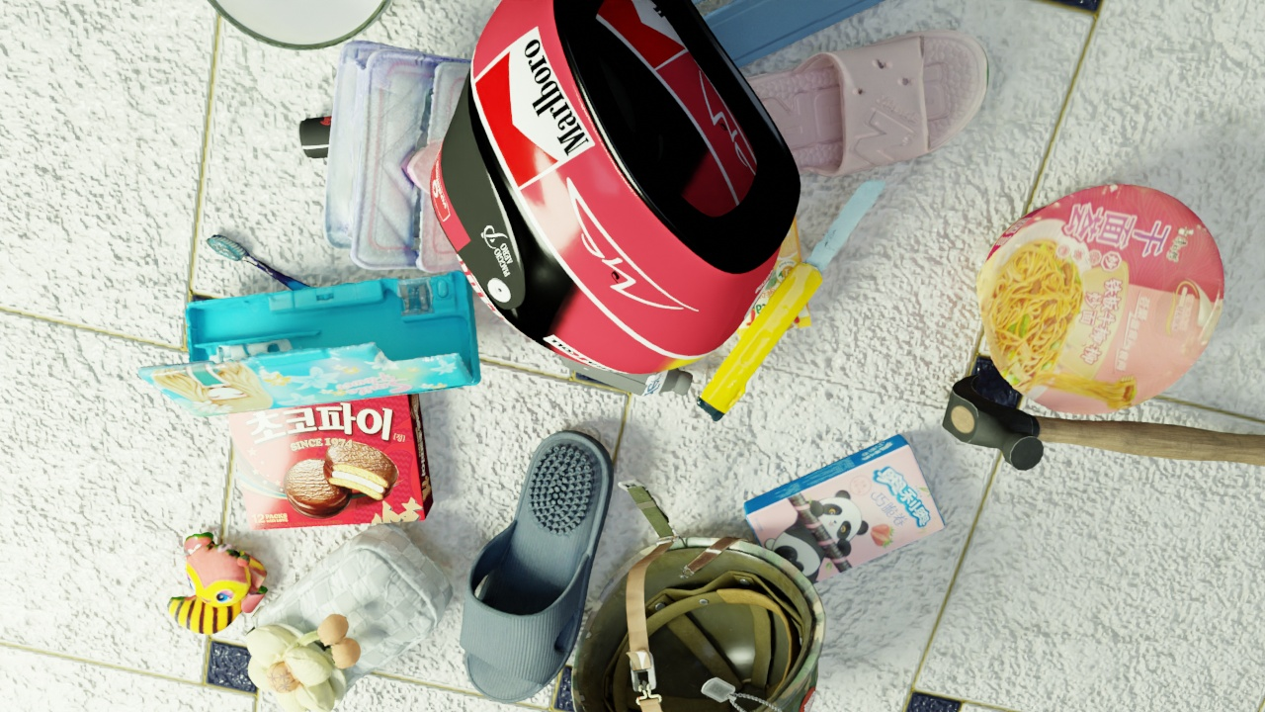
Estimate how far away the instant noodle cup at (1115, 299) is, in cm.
71.8
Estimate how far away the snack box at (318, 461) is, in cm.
78.0
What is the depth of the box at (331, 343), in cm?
68.5
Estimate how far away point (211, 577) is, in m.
0.791
